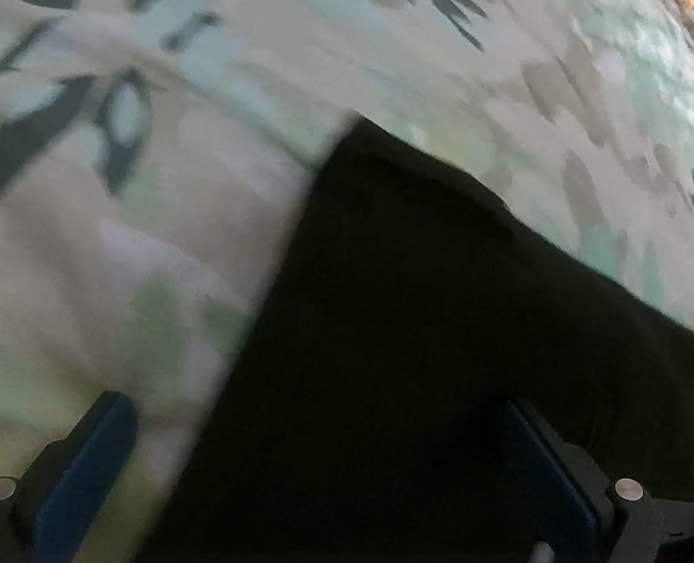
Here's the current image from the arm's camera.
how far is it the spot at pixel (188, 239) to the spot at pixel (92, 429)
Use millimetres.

59 millimetres

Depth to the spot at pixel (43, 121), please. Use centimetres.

10.4 centimetres

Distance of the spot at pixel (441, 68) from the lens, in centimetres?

17.9 centimetres

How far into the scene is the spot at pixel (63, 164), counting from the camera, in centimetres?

10.4 centimetres

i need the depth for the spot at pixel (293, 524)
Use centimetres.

9.3 centimetres

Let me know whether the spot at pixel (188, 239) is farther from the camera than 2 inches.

yes

